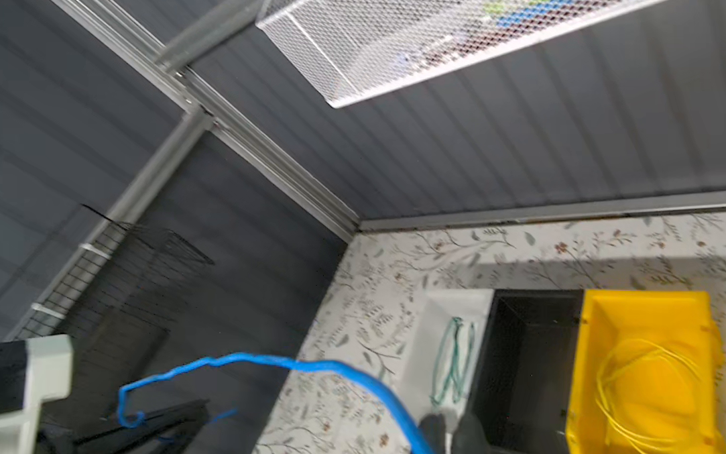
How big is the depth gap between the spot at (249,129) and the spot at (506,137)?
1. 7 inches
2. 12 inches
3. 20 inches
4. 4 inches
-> 2
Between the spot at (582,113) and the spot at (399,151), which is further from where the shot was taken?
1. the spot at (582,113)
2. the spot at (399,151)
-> 2
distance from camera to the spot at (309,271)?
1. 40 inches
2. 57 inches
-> 1
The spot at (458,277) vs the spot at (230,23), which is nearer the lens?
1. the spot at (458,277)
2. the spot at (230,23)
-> 2
